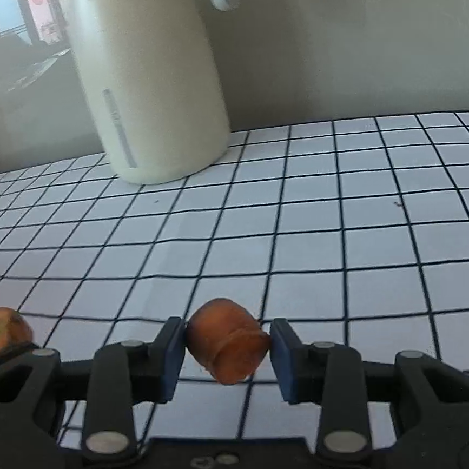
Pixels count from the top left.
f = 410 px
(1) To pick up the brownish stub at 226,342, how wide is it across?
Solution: 1.1 inches
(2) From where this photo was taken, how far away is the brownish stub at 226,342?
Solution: 5.0 inches
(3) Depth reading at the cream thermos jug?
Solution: 12.2 inches
